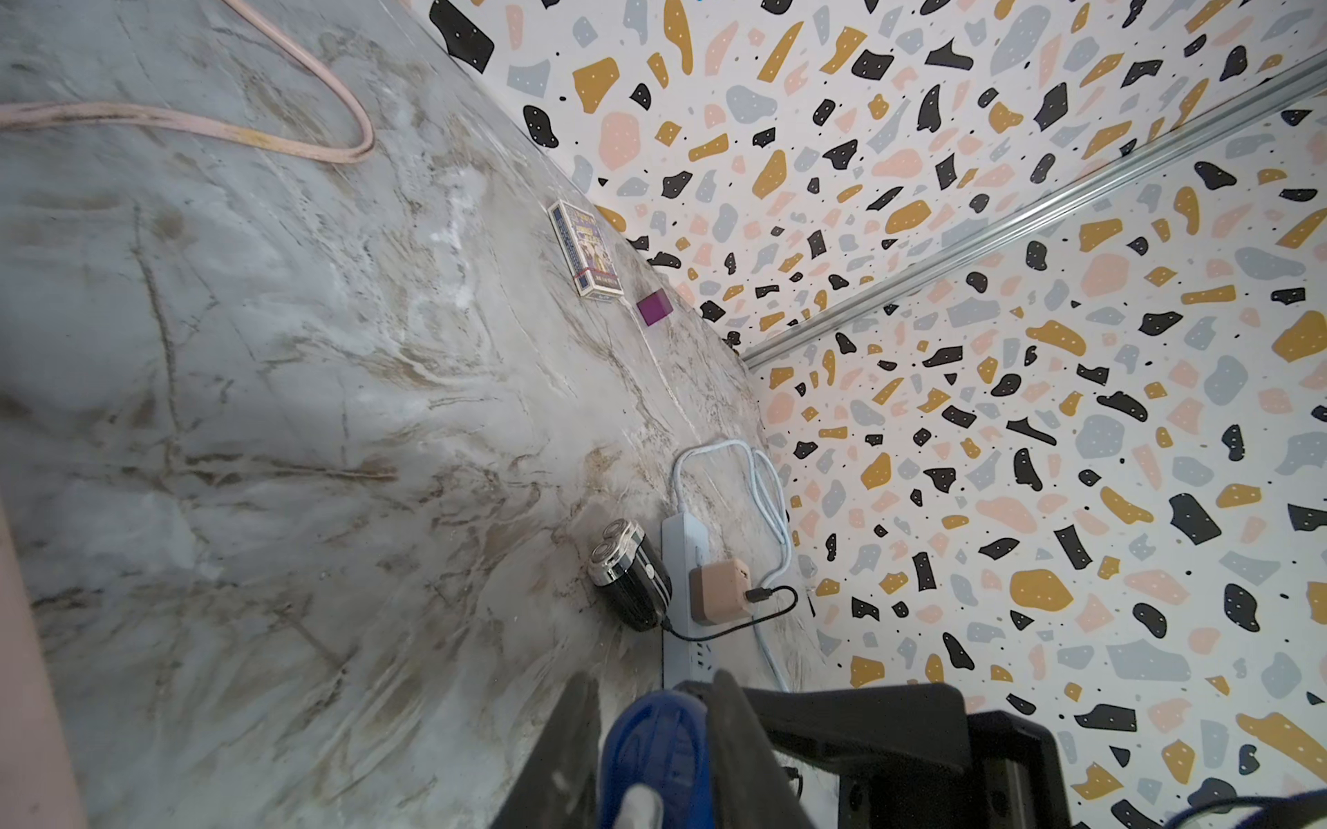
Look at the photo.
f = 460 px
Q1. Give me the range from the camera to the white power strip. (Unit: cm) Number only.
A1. 41.6

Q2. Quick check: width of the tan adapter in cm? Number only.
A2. 5.0

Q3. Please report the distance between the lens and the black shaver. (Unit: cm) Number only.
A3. 31.9

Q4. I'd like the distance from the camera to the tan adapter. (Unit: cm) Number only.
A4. 37.1

